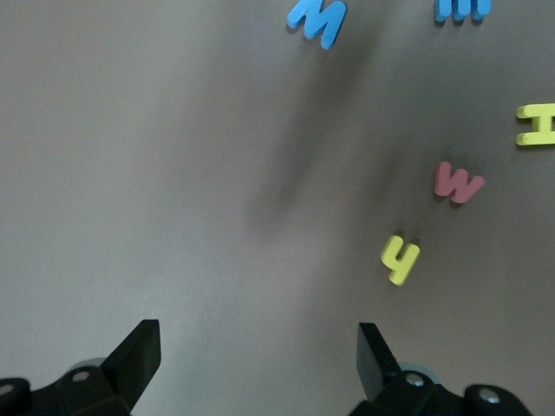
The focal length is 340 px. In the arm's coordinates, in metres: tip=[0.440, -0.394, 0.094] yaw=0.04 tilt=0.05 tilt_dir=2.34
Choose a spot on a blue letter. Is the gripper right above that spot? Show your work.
Blue letter: at (328, 19)
Going straight down, the gripper lands at: (271, 282)
Offset right in the picture ~ 0.047 m
Offset up in the picture ~ 0.197 m
Picture right, in the arm's axes = (cos(yaw), sin(yaw)) = (cos(0.04), sin(0.04)) = (0.999, 0.040)
Picture up, in the arm's axes = (-sin(yaw), cos(yaw)) = (-0.040, 0.999)
Move = offset right * picture right + offset up * picture up = 0.047 * (0.999, 0.040) + 0.197 * (-0.040, 0.999) = (0.039, 0.199) m
New position = tip + move = (0.440, -0.394) + (0.039, 0.199) = (0.479, -0.195) m
Distance to move = sqrt(0.039**2 + 0.199**2) = 0.203 m
Lined up (within 0.02 m)? 0.203 >= 0.02, so no
